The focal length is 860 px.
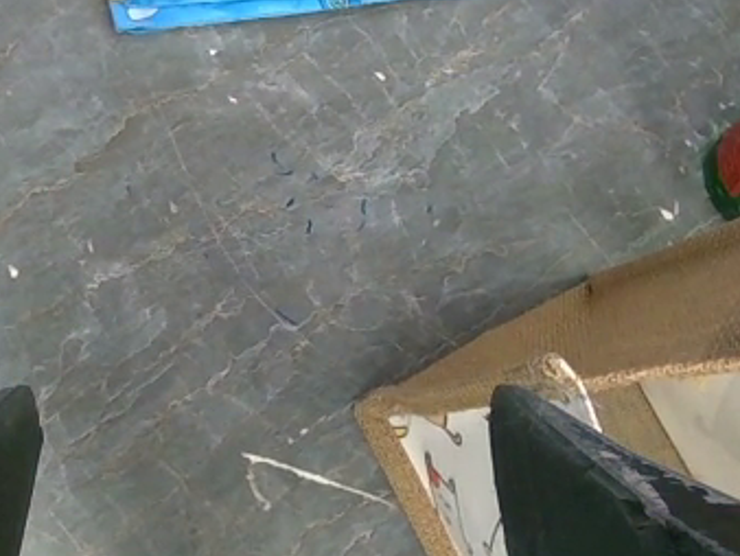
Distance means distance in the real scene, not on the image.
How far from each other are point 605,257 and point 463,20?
0.135 metres

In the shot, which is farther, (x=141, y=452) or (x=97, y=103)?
(x=97, y=103)

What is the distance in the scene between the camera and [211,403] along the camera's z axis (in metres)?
0.353

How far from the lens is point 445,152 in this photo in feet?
1.349

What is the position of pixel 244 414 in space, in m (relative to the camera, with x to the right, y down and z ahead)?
(-0.053, 0.058, 0.356)

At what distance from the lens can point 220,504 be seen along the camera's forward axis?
13.61 inches

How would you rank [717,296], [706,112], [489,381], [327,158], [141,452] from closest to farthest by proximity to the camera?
[489,381] < [717,296] < [141,452] < [327,158] < [706,112]

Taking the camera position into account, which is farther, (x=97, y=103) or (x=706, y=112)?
(x=706, y=112)

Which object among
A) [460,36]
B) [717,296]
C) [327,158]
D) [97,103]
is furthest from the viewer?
[460,36]

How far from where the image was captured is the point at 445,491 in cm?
34.1

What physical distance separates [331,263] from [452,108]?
10.0cm

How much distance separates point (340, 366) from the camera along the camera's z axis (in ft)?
1.227

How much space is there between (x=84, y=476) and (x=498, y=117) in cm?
25.3

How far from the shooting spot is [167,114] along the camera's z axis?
372 mm

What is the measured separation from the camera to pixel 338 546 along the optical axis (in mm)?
358

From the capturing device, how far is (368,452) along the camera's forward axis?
37.0 centimetres

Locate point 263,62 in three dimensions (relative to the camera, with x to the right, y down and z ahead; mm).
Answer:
(-49, -99, 391)

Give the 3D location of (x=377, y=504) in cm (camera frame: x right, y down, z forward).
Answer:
(0.3, 9.7, 36.7)

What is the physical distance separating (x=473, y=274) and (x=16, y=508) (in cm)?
29.5

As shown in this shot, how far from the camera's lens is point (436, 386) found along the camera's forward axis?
0.323m

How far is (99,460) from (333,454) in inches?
3.86

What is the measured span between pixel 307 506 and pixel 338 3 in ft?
0.757

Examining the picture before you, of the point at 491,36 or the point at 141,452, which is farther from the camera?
the point at 491,36
